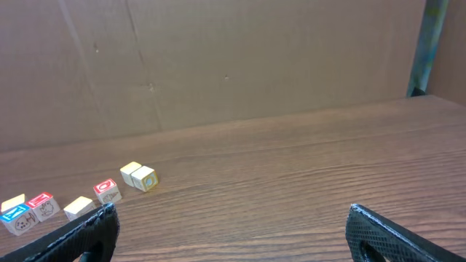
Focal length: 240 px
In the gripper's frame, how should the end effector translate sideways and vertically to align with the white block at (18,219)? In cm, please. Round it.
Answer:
32 cm left, then 20 cm down
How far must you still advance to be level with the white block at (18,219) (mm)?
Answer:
~190 mm
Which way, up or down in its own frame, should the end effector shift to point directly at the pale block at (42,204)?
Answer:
Down
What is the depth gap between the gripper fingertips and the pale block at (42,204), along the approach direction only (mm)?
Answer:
~217 mm
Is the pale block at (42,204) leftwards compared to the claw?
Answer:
Yes
